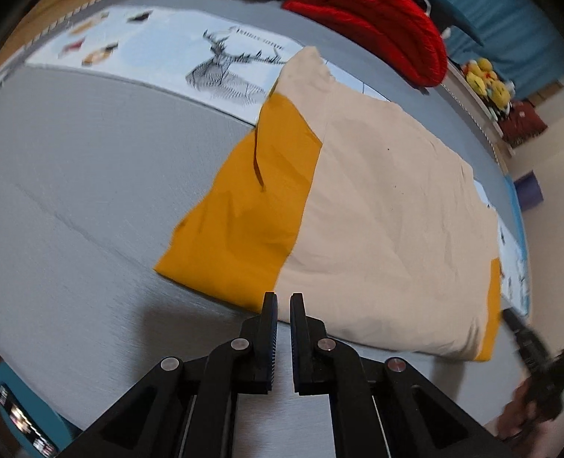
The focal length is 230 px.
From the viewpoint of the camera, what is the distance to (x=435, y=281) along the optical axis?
0.764 feet

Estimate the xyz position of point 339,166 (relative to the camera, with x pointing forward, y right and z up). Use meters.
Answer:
(0.233, 0.062, 0.067)

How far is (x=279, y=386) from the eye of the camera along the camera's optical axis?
0.150m

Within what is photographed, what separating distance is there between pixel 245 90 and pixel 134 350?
0.303m

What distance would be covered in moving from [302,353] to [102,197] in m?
0.195

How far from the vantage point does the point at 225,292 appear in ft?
0.498

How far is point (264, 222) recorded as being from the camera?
0.590 ft

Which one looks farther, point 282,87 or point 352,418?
point 282,87

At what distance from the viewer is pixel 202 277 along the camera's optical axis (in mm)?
149

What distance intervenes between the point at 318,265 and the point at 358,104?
250 mm

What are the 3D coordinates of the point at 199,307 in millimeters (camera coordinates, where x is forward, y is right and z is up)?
(157, -62, -59)

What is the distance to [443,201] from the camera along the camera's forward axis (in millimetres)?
305

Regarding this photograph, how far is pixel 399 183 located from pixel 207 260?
0.253 m

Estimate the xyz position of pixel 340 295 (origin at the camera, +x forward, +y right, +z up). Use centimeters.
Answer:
(18.1, 4.9, -5.5)

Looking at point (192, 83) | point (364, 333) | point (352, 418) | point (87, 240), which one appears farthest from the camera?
point (192, 83)

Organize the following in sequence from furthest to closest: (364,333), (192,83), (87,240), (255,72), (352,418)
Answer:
(255,72) > (192,83) > (364,333) > (87,240) > (352,418)

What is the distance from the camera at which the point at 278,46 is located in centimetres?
32.7

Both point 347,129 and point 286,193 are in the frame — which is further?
point 347,129

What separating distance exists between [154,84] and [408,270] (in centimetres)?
37.0

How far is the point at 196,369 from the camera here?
6.5 cm

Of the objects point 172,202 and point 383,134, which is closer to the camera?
point 172,202

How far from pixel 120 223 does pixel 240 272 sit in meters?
0.108

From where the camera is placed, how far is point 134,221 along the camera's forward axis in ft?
0.519
